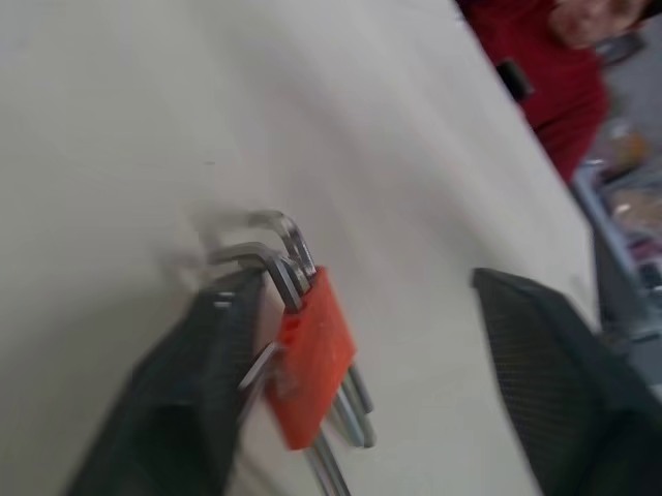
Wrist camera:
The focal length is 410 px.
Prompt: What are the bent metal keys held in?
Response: An orange-red holder

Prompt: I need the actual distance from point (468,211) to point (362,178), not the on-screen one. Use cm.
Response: 10.7

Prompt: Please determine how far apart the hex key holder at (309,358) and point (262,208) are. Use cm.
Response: 5.3

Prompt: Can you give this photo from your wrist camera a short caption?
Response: Hex key set between gripper fingers

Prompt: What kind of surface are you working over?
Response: It's a plain, pale, smooth surface, like a white tabletop.

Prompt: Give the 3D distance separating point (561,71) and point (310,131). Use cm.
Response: 92.6

